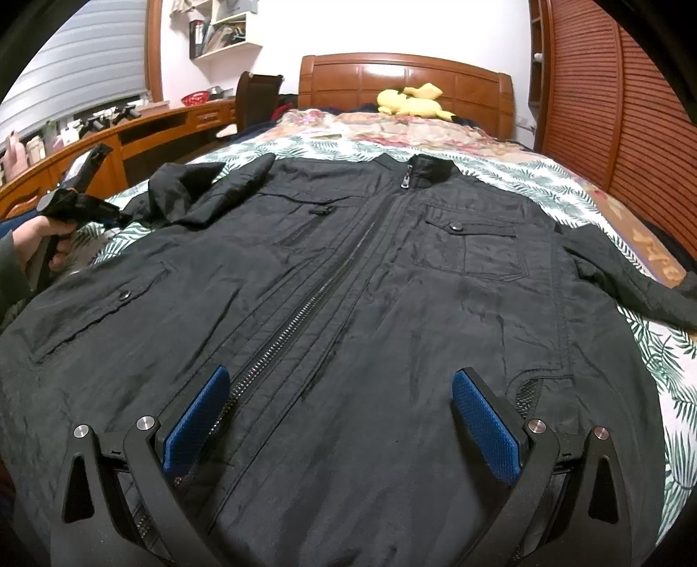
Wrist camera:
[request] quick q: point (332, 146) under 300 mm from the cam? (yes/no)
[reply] No
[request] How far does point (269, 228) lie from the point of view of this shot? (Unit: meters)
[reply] 0.276
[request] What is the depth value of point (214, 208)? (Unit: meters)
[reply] 0.302
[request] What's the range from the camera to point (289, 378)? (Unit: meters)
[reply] 0.126
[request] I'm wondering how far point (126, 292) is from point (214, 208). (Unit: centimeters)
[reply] 16.4
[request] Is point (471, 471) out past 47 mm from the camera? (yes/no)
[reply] Yes
